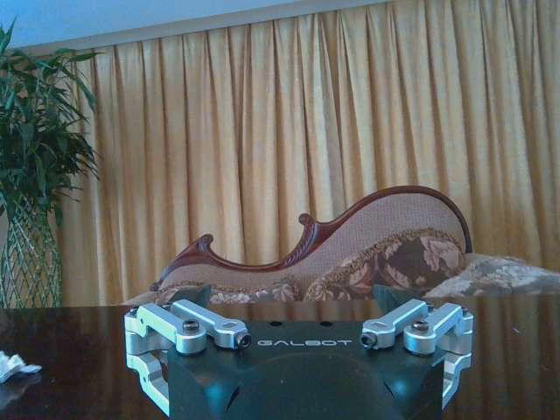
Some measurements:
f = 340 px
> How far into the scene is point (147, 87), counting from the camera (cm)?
~251.4 centimetres
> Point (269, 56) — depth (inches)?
~94.4 inches
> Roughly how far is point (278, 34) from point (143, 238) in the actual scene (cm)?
~176.2 centimetres
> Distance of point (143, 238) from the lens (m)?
~2.527 metres
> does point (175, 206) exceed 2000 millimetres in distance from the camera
yes
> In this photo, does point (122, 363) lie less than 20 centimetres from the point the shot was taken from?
no
